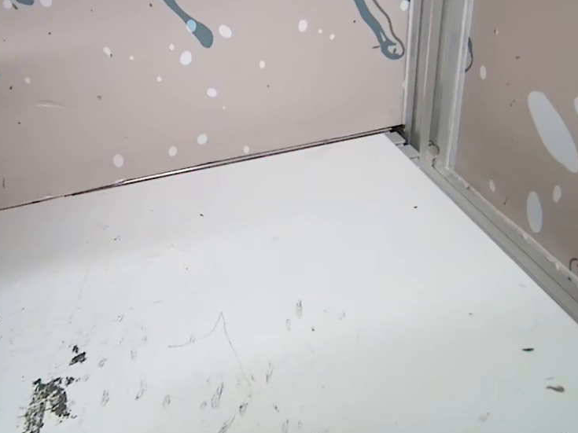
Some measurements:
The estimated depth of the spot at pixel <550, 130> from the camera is 15.4 inches.
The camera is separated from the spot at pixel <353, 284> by 13.0 inches.
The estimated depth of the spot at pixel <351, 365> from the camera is 10.8 inches.
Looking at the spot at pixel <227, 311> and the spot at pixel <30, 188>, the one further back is the spot at pixel <30, 188>.
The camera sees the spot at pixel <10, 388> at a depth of 10.6 inches.
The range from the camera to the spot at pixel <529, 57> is 15.8 inches.
